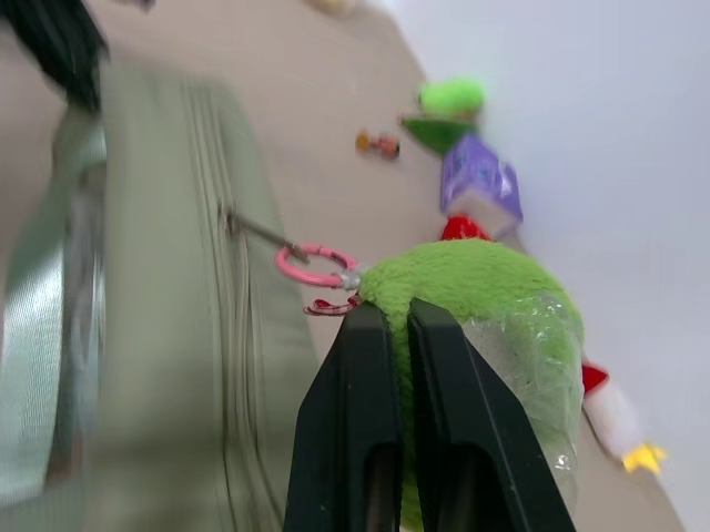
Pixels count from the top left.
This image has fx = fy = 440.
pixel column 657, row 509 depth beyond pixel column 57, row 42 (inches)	11.7
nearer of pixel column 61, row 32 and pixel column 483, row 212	pixel column 61, row 32
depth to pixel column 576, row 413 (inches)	4.4
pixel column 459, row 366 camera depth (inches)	2.8
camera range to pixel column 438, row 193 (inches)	24.7
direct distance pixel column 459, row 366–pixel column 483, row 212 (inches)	22.4
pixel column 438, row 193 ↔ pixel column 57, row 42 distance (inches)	19.9
